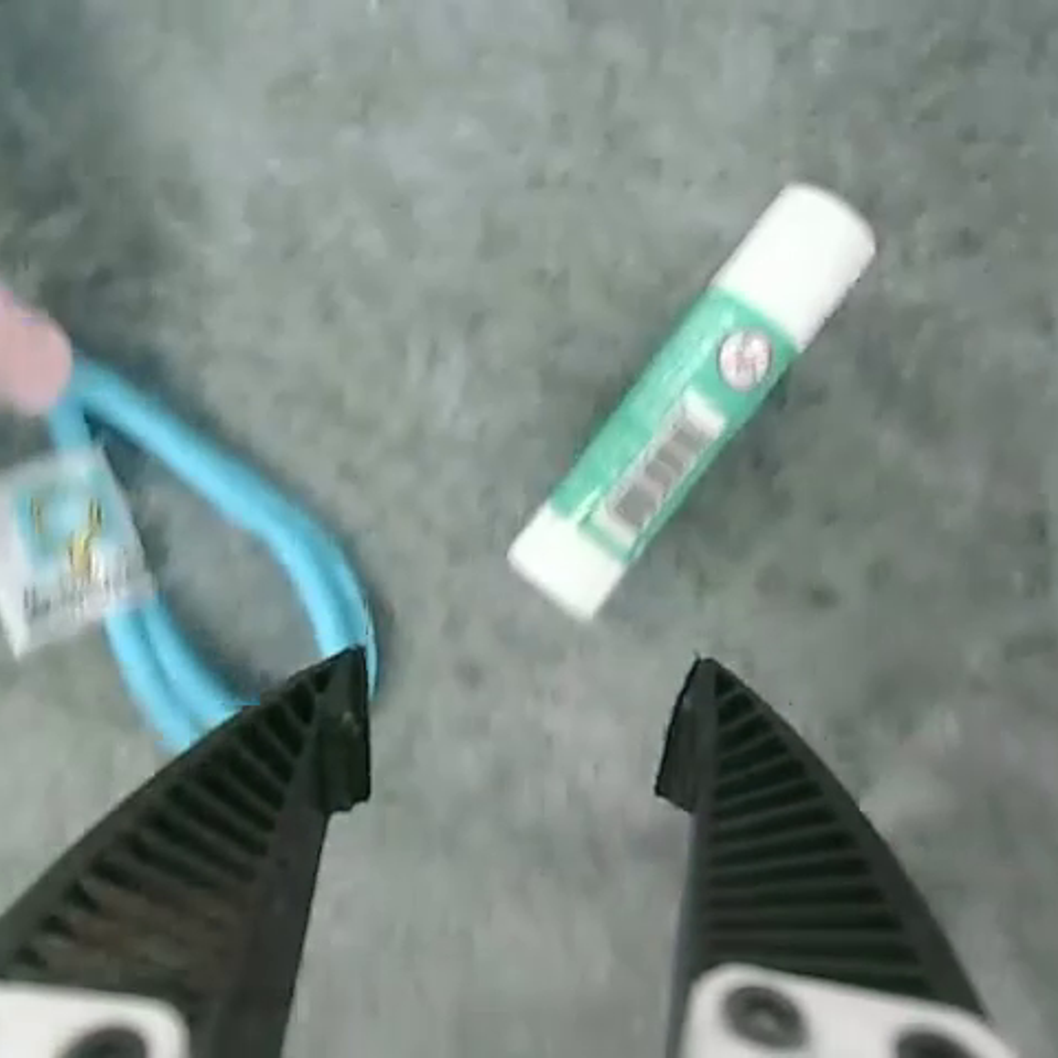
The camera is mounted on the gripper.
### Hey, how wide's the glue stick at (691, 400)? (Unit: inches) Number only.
0.8

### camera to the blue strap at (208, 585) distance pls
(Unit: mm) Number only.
194

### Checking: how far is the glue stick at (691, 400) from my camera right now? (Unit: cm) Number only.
18.2

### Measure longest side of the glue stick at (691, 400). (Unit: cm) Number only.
9.0

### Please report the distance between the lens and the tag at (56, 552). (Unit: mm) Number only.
193

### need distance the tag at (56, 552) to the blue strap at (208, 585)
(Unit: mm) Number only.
30

